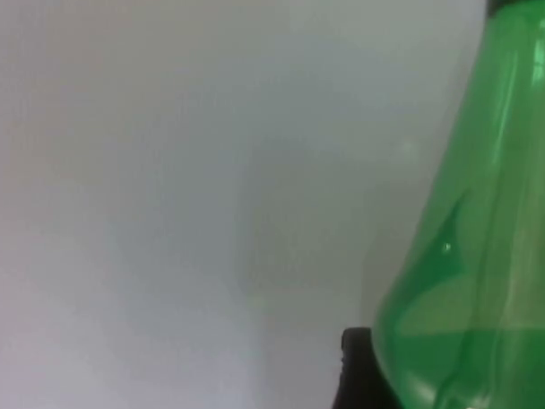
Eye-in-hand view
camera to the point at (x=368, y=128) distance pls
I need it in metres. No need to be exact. roughly 0.13 m
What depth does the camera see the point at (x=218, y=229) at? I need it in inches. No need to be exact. roughly 5 in
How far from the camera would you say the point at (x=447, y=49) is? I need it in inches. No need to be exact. roughly 5 in
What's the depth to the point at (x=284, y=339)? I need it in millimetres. roughly 138 mm
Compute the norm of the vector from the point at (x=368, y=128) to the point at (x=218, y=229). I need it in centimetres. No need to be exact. roughly 4 cm
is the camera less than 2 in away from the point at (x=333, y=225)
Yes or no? no
